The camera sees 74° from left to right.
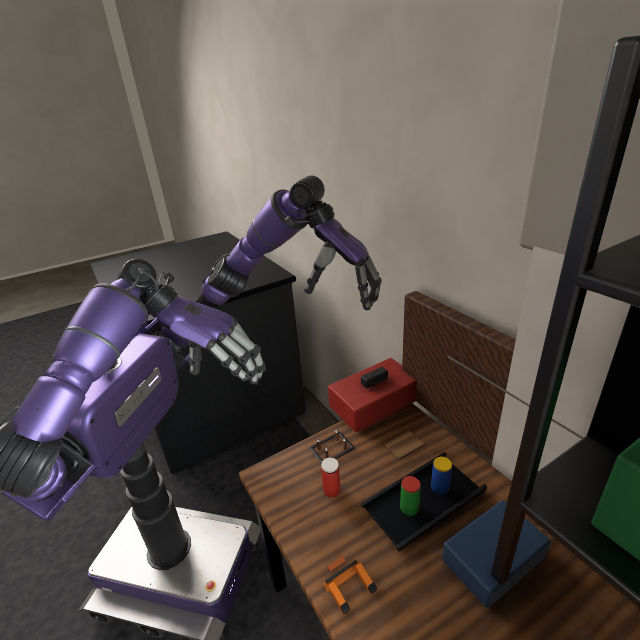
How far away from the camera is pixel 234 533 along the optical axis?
2.068m

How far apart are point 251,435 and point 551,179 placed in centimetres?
245.9

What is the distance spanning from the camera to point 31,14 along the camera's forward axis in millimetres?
5189

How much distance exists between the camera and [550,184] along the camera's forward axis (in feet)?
3.658

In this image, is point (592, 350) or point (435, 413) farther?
point (435, 413)

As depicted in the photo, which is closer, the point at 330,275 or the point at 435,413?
the point at 435,413

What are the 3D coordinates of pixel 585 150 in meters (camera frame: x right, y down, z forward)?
(0.640, -0.409, 1.017)

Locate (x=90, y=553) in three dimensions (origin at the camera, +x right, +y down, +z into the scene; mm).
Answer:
(-1261, 1283, 2318)

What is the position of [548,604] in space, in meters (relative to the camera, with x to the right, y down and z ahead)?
(0.660, 0.821, 1.217)

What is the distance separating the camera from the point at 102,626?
1.995 m

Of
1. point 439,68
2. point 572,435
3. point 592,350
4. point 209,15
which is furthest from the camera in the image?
point 209,15

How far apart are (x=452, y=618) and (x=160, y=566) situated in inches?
53.62

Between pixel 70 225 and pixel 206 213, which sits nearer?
pixel 206 213

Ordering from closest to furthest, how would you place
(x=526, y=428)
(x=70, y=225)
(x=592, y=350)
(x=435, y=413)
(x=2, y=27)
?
(x=526, y=428) → (x=592, y=350) → (x=435, y=413) → (x=2, y=27) → (x=70, y=225)

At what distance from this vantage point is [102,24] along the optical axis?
18.300 feet

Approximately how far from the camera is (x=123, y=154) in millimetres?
6289

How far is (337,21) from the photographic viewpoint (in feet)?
5.794

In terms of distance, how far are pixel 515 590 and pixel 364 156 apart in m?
1.708

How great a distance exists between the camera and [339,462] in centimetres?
171.7

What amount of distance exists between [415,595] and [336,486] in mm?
426

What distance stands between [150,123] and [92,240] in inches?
89.20

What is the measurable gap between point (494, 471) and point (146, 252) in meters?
2.745

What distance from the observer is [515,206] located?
4.373 ft
